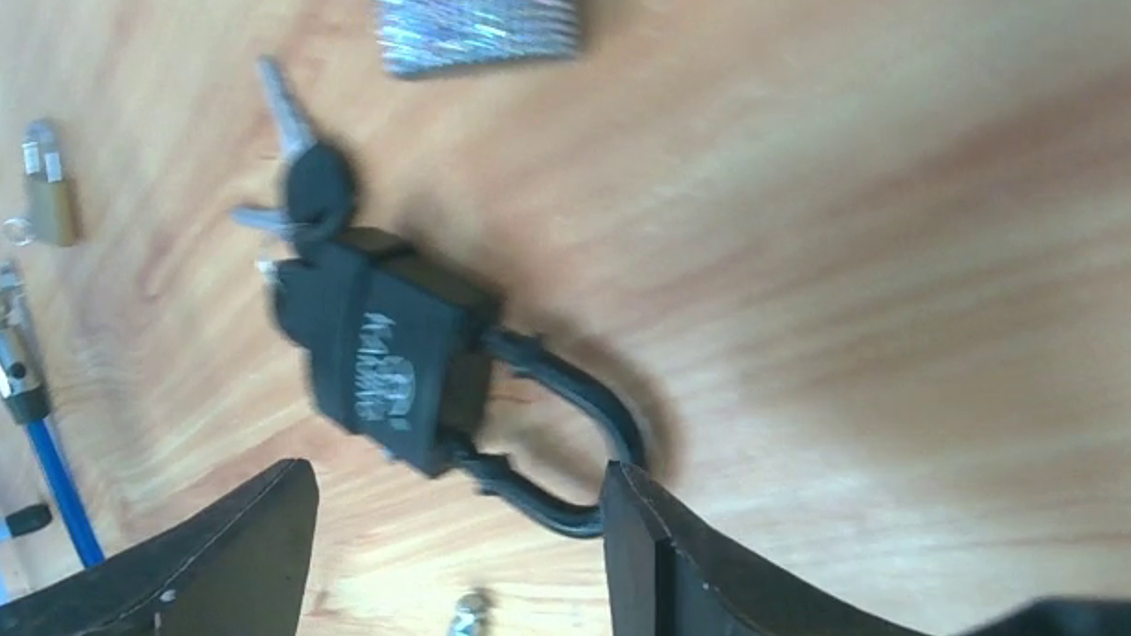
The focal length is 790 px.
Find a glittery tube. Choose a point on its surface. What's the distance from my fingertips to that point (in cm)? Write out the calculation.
Where the fingertips would meet: at (447, 480), depth ≈ 14.9 cm
Glittery tube: at (473, 2), depth ≈ 14.5 cm
Forward = object depth − fingertip depth = 14.5 − 14.9 = -0.4 cm
Right of the fingertips ≈ 0.5 cm
Down from the fingertips ≈ -8.8 cm
Straight-line distance = √(forward² + right² + down²) = √((-0.4)² + 0.5² + (-8.8)²) = 8.8 cm
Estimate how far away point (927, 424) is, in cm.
14.3
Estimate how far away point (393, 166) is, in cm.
22.1
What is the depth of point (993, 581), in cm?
14.2
